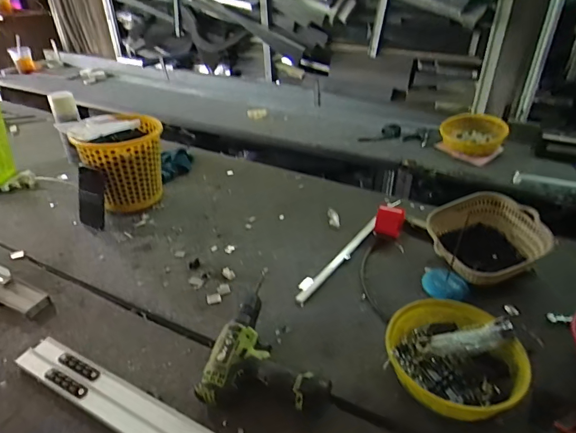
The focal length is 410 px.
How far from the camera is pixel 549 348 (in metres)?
0.65

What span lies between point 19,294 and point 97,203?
0.896ft

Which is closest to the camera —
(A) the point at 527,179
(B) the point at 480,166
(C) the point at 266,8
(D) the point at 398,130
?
(A) the point at 527,179

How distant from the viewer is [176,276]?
849 millimetres

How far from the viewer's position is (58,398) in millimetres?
615

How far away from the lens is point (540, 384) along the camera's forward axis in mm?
604

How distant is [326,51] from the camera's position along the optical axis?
6.723 ft

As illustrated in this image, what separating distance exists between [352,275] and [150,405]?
451 mm

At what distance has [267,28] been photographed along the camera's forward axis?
216.3 cm

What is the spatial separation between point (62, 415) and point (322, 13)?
1934mm

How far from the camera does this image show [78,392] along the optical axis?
615 millimetres

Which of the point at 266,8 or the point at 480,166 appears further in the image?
the point at 266,8

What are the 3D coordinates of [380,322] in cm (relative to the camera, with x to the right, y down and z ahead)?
(16.5, 19.1, 73.2)

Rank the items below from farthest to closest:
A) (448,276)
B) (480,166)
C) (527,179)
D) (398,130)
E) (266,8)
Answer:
(266,8), (398,130), (480,166), (527,179), (448,276)

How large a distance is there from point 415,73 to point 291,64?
64.3 cm

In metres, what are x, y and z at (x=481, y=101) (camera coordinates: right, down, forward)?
(0.841, -0.500, 1.771)

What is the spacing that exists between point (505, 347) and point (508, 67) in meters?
1.42

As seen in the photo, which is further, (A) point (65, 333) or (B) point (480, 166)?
(B) point (480, 166)

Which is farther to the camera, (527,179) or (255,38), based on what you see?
(255,38)

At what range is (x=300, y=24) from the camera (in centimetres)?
208.5

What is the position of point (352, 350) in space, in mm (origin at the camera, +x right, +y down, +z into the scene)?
(108, 225, 687)

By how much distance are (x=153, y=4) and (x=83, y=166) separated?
195.9cm

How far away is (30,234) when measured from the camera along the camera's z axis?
98.7 cm
